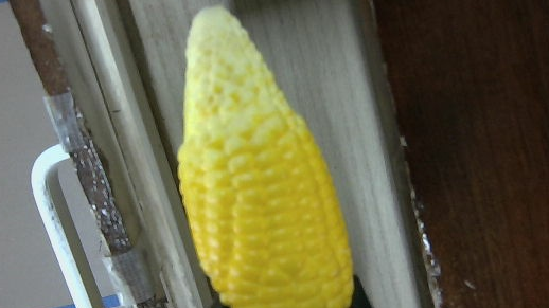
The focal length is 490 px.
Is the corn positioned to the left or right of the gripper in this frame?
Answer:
left
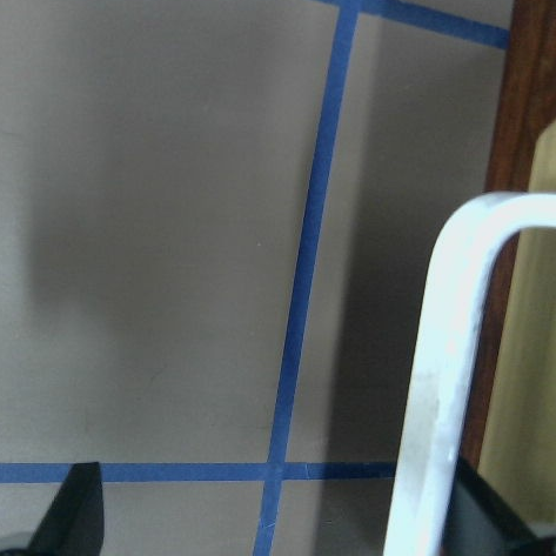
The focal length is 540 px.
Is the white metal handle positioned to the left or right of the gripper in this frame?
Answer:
right
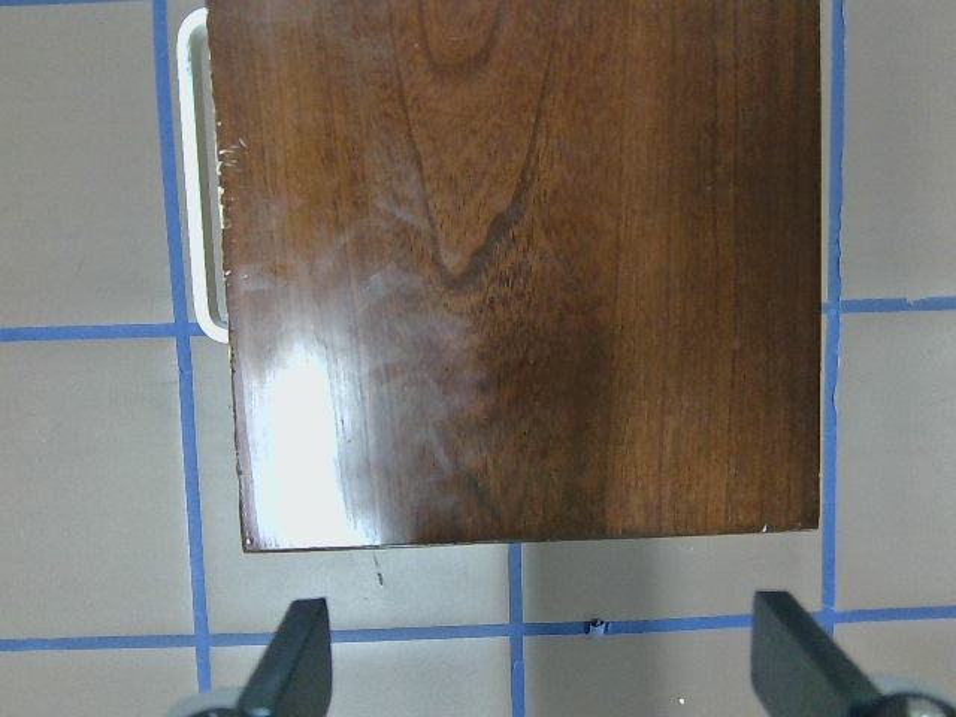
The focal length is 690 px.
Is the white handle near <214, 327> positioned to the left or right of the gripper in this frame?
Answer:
left
